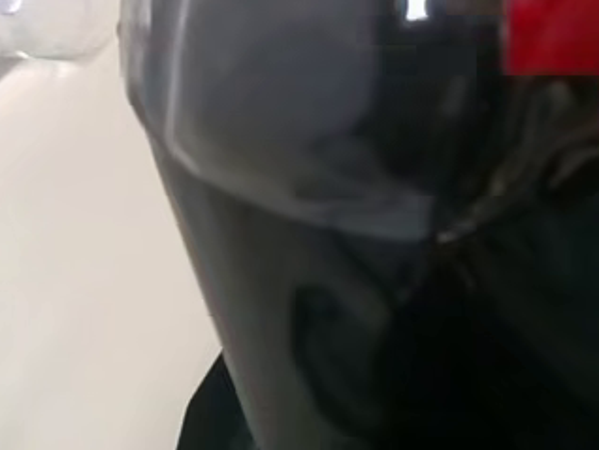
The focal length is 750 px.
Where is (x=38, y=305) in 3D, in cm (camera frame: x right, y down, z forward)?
(-7.3, 2.2, 21.7)

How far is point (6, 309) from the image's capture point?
21.7 centimetres

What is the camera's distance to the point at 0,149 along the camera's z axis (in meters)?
0.277

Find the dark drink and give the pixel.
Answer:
[507, 373]

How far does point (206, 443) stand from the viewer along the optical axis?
0.230 feet

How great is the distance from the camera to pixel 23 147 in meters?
0.277

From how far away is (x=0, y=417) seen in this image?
189mm

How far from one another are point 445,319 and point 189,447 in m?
0.026

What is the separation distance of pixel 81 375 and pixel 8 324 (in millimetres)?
32

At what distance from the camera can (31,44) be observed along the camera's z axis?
313 mm

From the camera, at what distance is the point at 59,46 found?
31.8 cm

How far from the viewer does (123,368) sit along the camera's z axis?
19.6 centimetres

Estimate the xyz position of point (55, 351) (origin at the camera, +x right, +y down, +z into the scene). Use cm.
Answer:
(-6.4, 3.3, 20.3)
